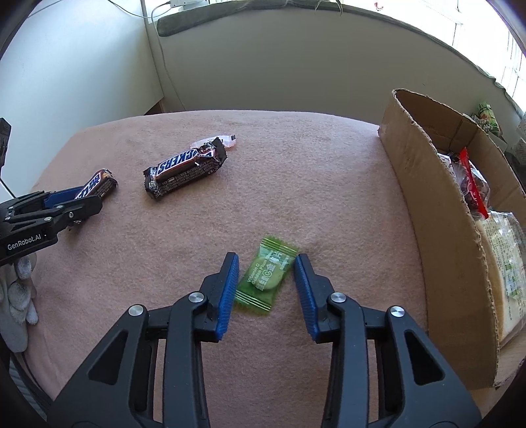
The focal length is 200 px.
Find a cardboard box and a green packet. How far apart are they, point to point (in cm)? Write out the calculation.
Cardboard box: at (417, 125), depth ≈ 10.5 cm
Green packet: at (258, 287), depth ≈ 11.1 cm
Difference across the image ≈ 15.3 cm
Depth difference = 11.1 - 10.5 = 0.6 cm
Straight-line distance = √(difference across the image² + depth difference²) = √(15.3² + 0.6²) = 15.3 cm
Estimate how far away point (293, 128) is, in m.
0.21
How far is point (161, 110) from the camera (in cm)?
66.1
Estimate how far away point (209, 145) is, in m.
0.18
